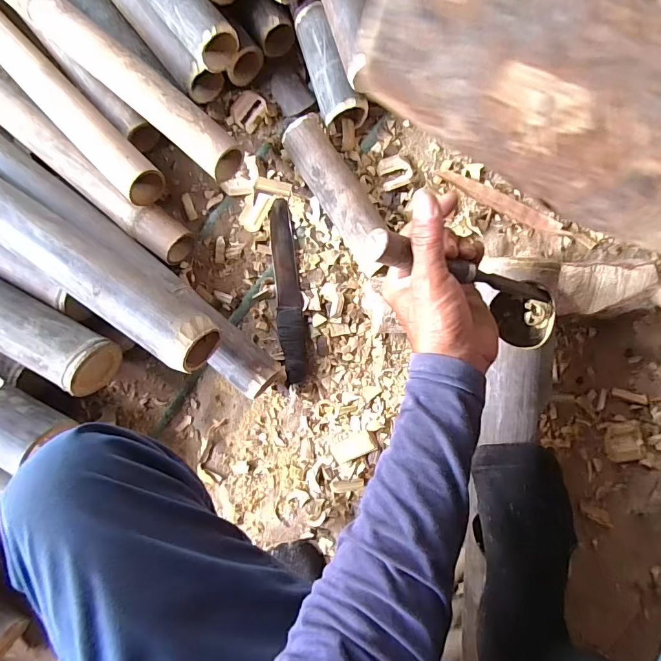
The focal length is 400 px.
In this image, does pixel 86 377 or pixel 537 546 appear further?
pixel 86 377

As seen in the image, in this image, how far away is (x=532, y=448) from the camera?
415 mm

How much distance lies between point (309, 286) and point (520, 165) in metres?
0.422

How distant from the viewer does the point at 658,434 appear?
1.659 ft

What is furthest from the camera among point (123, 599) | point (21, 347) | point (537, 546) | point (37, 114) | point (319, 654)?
point (37, 114)

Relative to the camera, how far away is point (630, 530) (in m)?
0.507

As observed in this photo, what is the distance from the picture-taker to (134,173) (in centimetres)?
51.9

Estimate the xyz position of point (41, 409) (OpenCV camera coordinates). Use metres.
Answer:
(-0.359, 0.097, 0.499)

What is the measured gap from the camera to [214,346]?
0.495 meters

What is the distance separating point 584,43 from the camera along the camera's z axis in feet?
0.427

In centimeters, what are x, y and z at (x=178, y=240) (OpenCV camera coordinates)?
(-20.5, -12.1, 54.1)

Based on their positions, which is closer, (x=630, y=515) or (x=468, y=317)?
(x=468, y=317)

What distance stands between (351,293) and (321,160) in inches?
7.00

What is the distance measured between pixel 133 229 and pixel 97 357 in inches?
7.05

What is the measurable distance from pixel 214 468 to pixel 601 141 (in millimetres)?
570

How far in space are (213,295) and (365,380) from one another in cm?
25.0

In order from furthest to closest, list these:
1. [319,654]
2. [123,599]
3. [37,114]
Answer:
[37,114]
[123,599]
[319,654]

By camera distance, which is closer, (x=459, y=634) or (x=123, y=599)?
(x=123, y=599)

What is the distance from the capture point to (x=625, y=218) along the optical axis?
15.0 cm

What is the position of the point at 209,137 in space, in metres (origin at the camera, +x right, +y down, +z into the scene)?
(-0.146, -0.234, 0.487)

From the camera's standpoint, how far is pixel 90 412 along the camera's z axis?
23.19 inches

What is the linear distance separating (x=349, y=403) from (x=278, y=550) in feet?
0.719

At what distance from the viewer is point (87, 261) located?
46.4 cm
